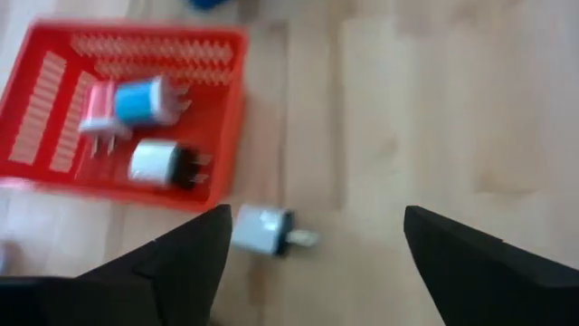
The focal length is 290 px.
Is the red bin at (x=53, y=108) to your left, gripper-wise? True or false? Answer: true
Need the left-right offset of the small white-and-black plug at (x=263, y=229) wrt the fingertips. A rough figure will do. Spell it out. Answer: left: three centimetres
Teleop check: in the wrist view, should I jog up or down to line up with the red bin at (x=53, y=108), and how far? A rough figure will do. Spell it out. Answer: up: two centimetres
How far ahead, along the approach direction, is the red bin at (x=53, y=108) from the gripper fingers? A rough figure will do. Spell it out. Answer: thirteen centimetres
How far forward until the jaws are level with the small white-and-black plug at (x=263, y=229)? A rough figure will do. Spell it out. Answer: six centimetres
